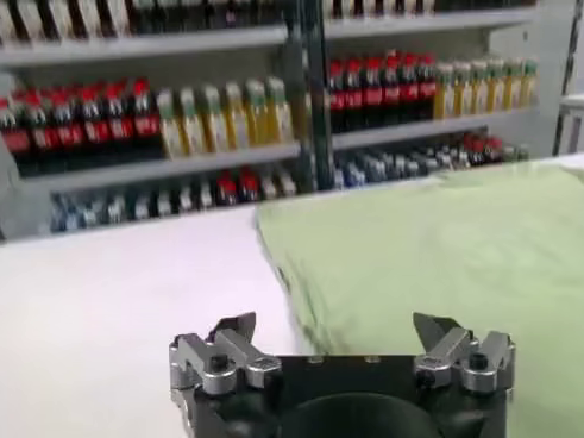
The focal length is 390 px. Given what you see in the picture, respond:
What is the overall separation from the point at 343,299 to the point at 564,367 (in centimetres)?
18.1

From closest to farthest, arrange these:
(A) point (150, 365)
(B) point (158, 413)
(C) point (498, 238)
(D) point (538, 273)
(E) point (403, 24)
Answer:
(B) point (158, 413) < (A) point (150, 365) < (D) point (538, 273) < (C) point (498, 238) < (E) point (403, 24)

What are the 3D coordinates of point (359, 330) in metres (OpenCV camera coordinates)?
(0.058, 0.094, 0.328)

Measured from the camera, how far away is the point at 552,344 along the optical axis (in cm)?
29.3

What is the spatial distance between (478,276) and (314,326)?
17.3 cm

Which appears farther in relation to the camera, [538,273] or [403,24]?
[403,24]

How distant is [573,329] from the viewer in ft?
1.00

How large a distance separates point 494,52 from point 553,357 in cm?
146.7

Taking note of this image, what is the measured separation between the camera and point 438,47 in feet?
4.42

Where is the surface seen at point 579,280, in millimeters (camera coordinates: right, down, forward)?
(275, 58, 356)

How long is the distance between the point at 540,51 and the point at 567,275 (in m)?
1.50

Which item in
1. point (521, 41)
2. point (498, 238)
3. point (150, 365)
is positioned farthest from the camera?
point (521, 41)

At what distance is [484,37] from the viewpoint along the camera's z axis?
137.0 cm

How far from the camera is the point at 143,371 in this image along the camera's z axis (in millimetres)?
310

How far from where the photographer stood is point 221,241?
49.4 centimetres

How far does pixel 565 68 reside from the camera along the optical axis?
4.534 feet

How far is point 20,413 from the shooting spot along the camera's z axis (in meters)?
0.28

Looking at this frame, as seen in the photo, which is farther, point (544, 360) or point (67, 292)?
point (67, 292)

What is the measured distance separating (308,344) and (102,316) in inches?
7.94

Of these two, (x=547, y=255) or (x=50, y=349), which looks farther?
(x=547, y=255)

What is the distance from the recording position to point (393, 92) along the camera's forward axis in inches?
43.59

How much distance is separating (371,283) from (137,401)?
0.23m

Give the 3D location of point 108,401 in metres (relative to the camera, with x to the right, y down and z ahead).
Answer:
(-0.131, 0.131, 0.285)
